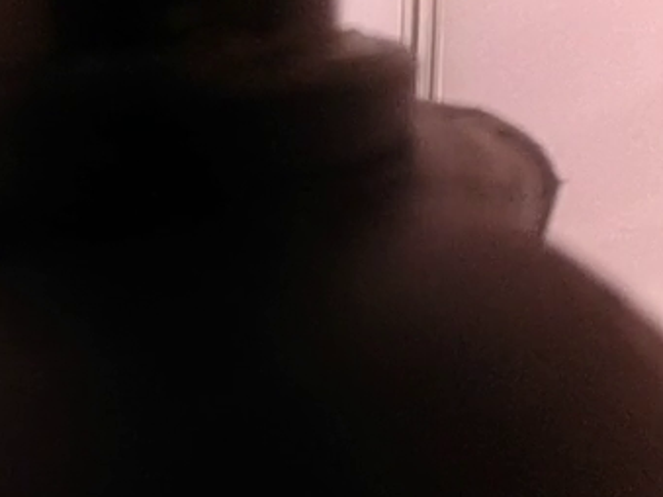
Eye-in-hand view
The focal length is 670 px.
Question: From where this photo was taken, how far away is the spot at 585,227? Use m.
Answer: 0.62 metres

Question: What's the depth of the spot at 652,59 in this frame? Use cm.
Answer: 54 centimetres

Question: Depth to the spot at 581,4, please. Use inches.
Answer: 22 inches

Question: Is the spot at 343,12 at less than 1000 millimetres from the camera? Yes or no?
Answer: yes

